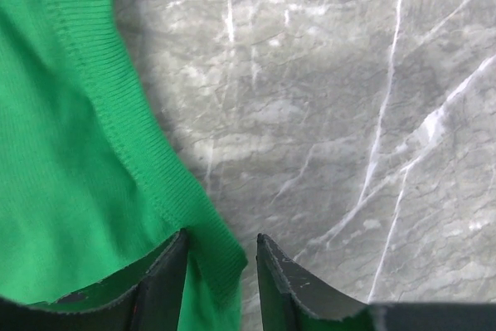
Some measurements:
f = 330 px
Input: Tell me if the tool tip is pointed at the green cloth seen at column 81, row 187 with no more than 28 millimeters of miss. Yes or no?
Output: no
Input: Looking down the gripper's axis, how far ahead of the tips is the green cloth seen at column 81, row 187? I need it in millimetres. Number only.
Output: 7
